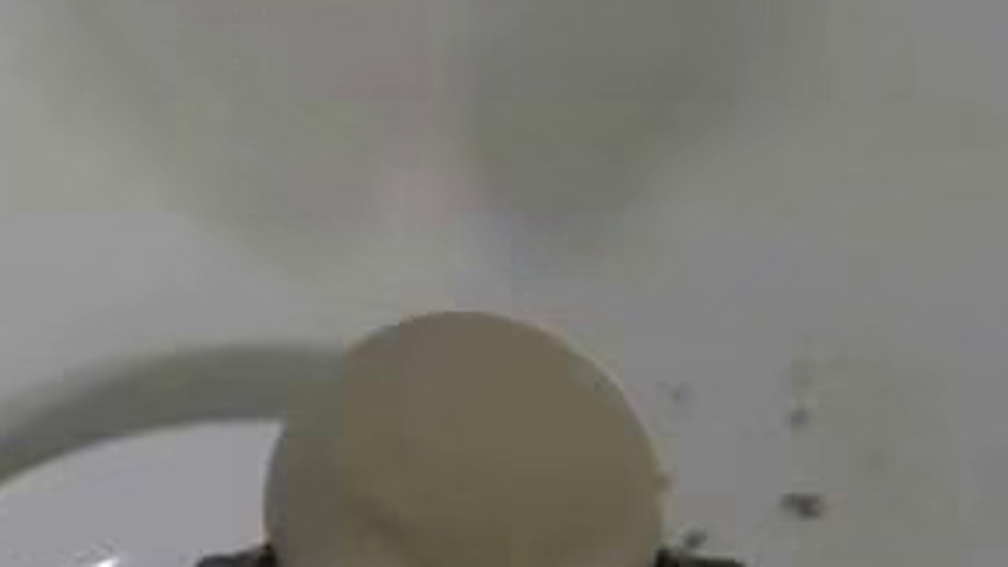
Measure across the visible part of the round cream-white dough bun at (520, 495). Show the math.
True size ≈ 7.8 cm
Opposite edges: (267, 495), (659, 495)
Apparent size = 659 − 267 = 392 px
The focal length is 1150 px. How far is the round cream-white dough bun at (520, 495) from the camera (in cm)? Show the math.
Depth = focal length × true size / apparent size = 1150 × 7.8 / 392 = 22.9 cm
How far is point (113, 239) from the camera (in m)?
0.38
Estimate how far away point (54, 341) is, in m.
0.37
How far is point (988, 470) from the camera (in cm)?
41.0
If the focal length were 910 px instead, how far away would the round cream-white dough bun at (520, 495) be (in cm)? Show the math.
Depth = focal length × true size / apparent size = 910 × 7.8 / 392 = 18.1 cm
